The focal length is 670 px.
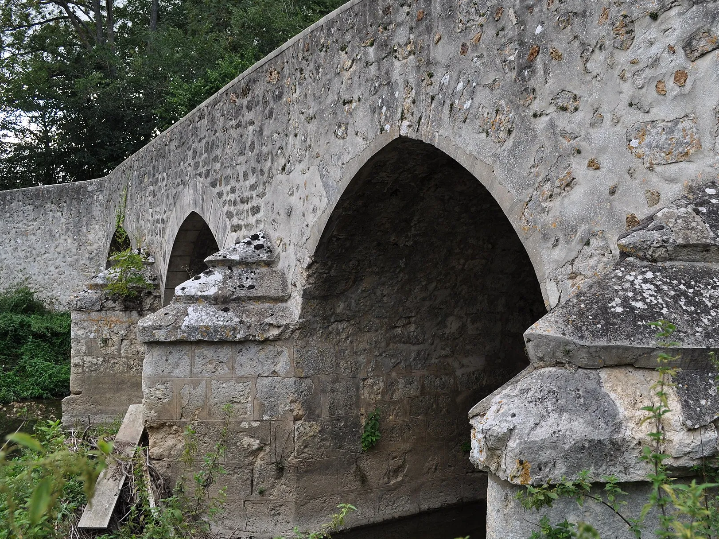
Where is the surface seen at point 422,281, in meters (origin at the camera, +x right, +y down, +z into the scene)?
(0.52, 0.09, 5.47)

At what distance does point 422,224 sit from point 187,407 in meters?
2.28

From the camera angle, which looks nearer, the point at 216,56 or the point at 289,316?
the point at 289,316

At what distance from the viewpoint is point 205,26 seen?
56.8ft

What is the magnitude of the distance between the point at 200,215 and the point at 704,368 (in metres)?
6.07

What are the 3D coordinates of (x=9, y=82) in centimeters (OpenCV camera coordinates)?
(-969, -517, 1893)

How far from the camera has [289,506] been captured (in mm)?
5201

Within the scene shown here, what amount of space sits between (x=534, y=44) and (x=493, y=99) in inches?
13.3

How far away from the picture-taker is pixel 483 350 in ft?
19.6

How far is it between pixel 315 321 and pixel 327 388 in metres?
0.55

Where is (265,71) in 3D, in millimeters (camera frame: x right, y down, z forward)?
(-803, -1697, 5806)

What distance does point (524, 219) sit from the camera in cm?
304

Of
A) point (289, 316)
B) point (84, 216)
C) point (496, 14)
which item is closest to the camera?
point (496, 14)

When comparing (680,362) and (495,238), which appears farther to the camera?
(495,238)

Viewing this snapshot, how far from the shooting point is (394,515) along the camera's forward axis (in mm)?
5600

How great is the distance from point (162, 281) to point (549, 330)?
7.65 m

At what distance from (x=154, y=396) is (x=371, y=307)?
181 centimetres

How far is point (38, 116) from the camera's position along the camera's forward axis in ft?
62.9

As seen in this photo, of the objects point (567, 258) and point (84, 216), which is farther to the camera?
point (84, 216)

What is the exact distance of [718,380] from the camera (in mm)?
1855

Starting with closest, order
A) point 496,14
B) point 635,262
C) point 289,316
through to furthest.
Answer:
point 635,262 < point 496,14 < point 289,316

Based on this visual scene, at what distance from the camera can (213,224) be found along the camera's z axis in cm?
687

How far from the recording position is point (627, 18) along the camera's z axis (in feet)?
8.53
